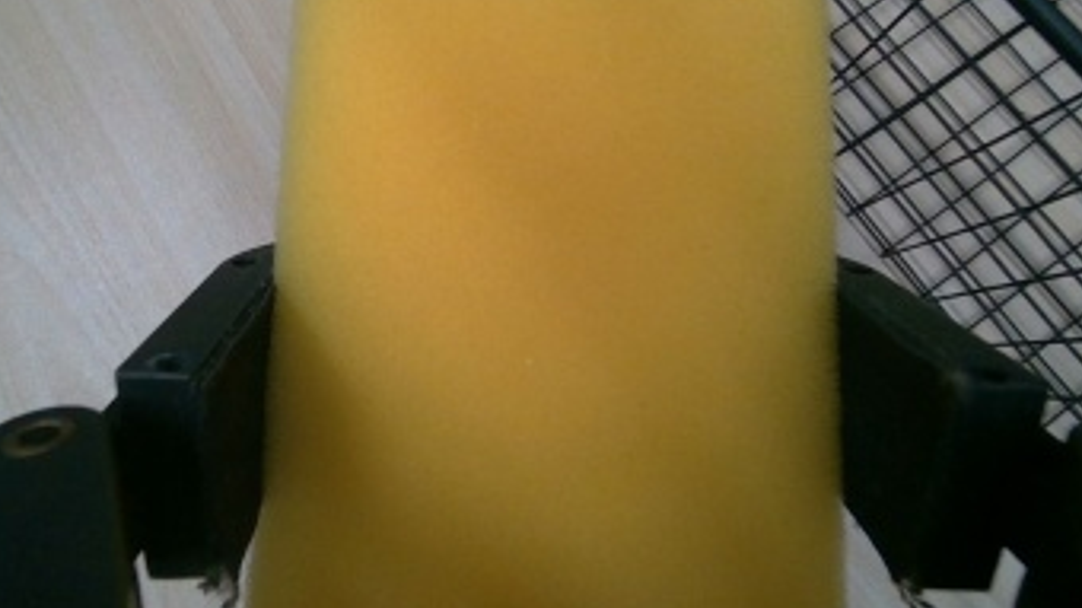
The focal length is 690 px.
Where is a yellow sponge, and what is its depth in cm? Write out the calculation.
Position in the image: (558, 265)
Endpoints: (278, 256), (832, 256)
Size in pixels = 832 - 278 = 554 px
Actual size ≈ 6.5 cm
Depth = focal length × actual size / size in pixels = 690 × 6.5 / 554 = 8.1 cm
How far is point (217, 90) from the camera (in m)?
0.185
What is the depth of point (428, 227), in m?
0.079
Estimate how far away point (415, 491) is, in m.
0.077
